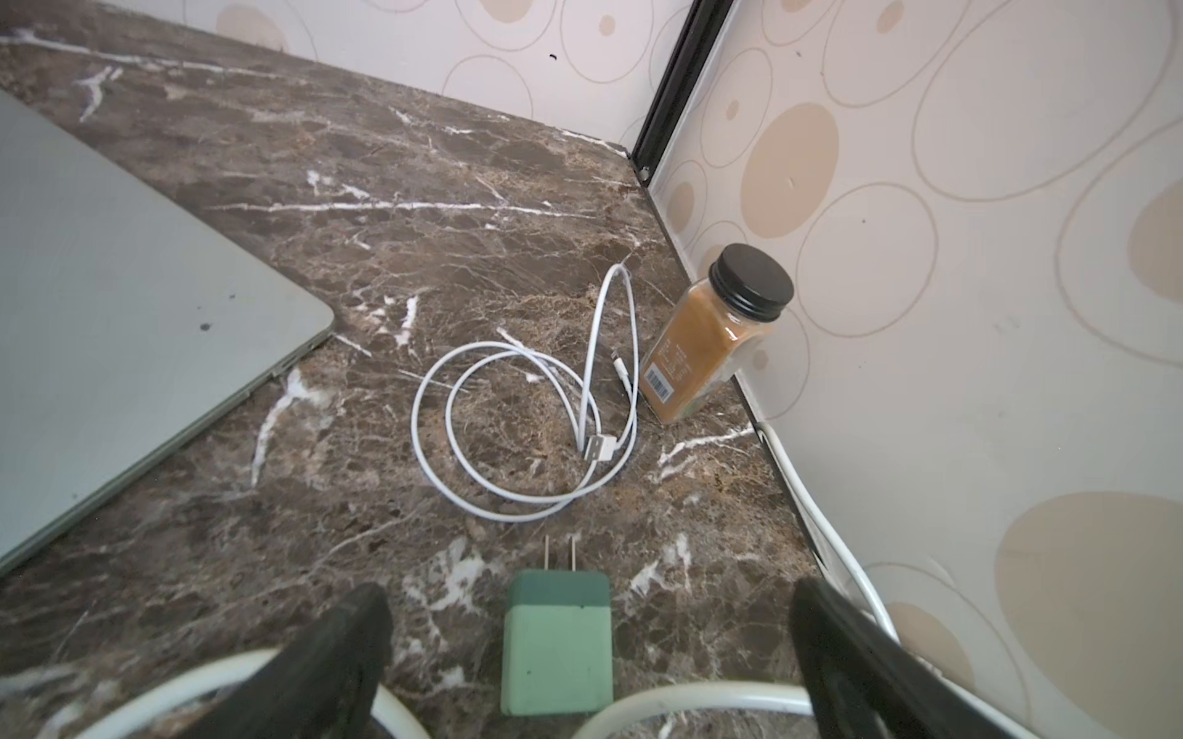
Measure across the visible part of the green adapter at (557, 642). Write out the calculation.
Actual span ≈ 4.3 cm
Opposite edges: (503, 642), (612, 642)
Apparent span = 612 − 503 = 109 px
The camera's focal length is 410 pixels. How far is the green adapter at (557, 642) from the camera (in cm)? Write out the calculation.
Distance = focal length × actual span ÷ apparent span = 410 × 4.3 ÷ 109 = 16.2 cm
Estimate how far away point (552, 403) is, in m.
0.25
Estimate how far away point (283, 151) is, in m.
0.30
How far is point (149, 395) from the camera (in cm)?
17.1
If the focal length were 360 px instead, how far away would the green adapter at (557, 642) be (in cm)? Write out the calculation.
Distance = focal length × actual span ÷ apparent span = 360 × 4.3 ÷ 109 = 14.2 cm
